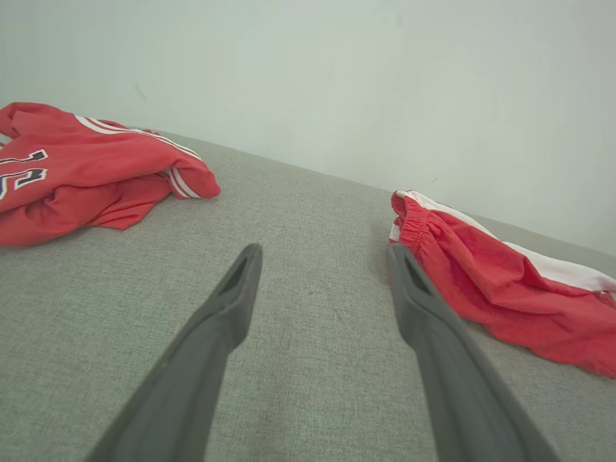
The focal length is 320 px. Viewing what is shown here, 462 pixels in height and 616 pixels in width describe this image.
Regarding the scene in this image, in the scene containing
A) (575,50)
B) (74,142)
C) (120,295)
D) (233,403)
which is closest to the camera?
(233,403)

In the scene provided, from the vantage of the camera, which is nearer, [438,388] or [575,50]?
[438,388]

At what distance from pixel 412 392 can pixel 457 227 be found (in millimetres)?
144

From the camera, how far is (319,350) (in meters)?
0.205

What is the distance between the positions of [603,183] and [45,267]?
921 millimetres

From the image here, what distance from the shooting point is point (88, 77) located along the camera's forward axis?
0.511m

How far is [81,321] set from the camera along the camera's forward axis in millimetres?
184

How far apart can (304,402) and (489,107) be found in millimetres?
593

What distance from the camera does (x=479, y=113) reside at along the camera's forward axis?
0.554 m

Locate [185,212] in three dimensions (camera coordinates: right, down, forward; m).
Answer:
(-0.109, -0.017, 0.281)

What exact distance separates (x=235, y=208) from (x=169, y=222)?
0.061 m

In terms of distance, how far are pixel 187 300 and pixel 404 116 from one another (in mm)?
497

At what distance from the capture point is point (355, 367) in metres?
0.203

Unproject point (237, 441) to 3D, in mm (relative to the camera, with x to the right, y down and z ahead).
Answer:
(-36, 107, 161)

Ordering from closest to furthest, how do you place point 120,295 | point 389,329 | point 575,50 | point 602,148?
point 120,295 < point 389,329 < point 575,50 < point 602,148

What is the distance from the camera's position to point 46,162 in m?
0.232

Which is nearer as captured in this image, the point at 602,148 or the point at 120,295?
the point at 120,295

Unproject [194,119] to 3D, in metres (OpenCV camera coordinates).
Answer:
(-0.200, -0.198, 0.550)

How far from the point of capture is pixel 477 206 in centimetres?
65.6

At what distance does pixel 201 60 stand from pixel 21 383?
49.8 cm

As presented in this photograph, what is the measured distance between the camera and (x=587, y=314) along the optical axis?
0.803 feet

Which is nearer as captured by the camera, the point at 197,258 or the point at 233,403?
the point at 233,403

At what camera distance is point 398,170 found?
608mm
